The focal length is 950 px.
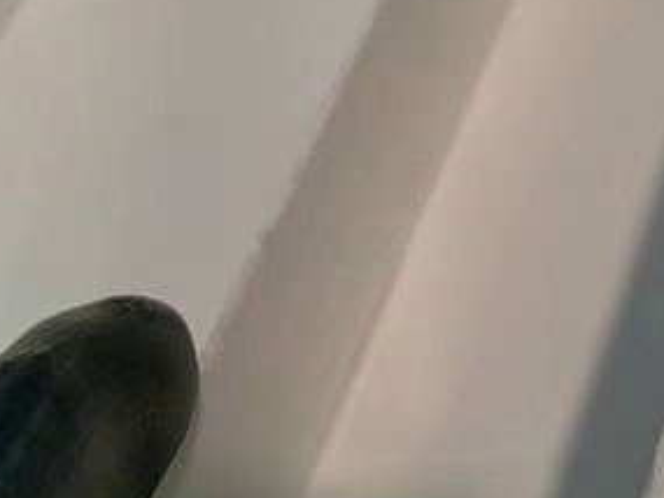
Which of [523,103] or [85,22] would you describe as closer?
[523,103]

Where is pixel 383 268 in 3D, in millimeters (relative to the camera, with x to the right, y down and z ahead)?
(7, 3, 134)

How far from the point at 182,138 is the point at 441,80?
2.18 inches

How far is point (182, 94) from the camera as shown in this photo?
178 mm

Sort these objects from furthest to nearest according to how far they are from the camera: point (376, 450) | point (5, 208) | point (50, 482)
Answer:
point (5, 208)
point (376, 450)
point (50, 482)

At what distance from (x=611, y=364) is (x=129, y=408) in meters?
0.059

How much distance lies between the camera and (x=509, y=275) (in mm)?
128

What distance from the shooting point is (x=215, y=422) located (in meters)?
0.115

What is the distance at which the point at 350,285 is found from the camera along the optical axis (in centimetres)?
12.9

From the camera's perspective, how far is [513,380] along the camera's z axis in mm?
121

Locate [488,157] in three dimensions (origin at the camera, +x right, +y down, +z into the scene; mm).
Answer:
(23, -14, 138)

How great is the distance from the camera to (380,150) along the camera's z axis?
131mm

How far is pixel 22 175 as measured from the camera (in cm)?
19.2

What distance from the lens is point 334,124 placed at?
124 mm

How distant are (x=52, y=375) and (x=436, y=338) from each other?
0.205 feet

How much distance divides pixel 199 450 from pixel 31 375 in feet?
0.129

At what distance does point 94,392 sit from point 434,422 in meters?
0.054

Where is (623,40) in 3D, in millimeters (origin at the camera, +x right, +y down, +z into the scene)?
(42, -30, 135)

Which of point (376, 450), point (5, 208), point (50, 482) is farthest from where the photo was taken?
point (5, 208)

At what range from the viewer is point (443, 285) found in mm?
132
